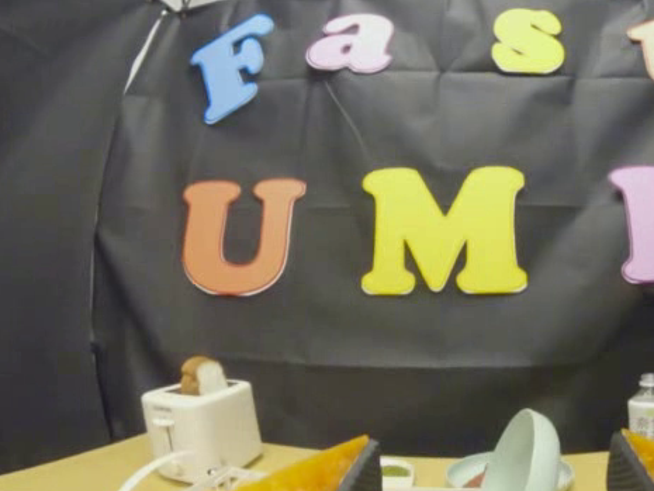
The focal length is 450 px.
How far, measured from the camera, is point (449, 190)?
963 millimetres

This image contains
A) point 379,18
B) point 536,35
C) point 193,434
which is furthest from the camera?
point 379,18

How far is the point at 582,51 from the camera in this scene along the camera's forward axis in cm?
96.8

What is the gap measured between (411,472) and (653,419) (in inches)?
16.06

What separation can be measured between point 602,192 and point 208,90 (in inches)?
41.67

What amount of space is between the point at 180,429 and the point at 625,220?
980 mm

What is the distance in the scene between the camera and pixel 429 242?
94.6 cm

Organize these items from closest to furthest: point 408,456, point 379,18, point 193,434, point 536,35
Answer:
point 193,434
point 408,456
point 536,35
point 379,18

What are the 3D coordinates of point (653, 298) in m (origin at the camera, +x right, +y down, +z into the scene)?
(0.679, 0.132, 0.772)

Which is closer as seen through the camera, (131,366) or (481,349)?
(481,349)

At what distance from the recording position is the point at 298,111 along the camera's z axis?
3.581 ft

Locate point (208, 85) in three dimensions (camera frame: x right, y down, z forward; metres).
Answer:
(-0.368, -0.494, 1.168)

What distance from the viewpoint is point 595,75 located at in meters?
0.94

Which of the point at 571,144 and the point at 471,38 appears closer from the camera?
the point at 571,144

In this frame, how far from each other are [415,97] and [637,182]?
57.7 centimetres

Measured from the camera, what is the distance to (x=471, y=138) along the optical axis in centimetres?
97.9

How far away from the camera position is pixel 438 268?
0.93 meters

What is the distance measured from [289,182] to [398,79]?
0.39 meters

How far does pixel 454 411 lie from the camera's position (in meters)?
0.84

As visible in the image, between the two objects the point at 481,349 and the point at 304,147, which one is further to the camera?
the point at 304,147

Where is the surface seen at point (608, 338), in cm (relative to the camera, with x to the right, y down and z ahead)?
(56.5, 22.5, 78.3)

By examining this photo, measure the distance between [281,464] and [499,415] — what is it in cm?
45.6

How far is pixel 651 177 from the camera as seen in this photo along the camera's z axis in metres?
0.82
